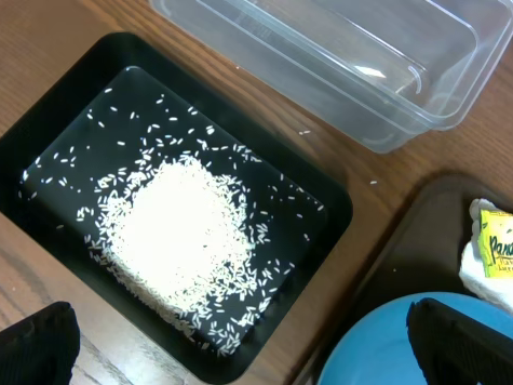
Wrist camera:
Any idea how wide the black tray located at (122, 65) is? Looks like 20 cm.
